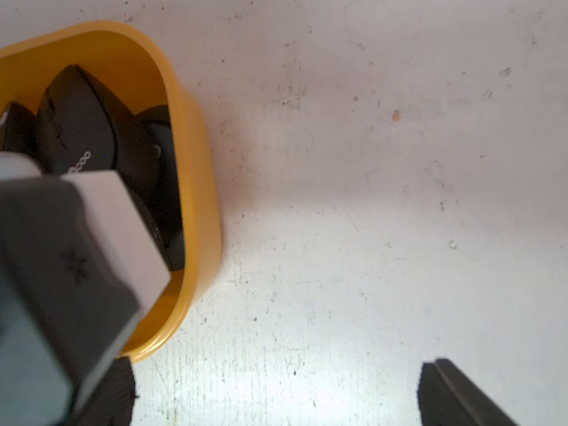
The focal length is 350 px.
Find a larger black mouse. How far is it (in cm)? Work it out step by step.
Location: (91, 135)
Edge pixels: (38, 112), (154, 144)
Size in the image = sqrt((154 - 38)**2 + (144 - 112)**2) = 120 px
Real size ~ 7.0 cm
Depth = focal length * real size / size in the image = 350 * 7.0 / 120 = 20.4 cm
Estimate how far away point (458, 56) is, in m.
0.210
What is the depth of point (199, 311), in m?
0.230
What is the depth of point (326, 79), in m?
0.224
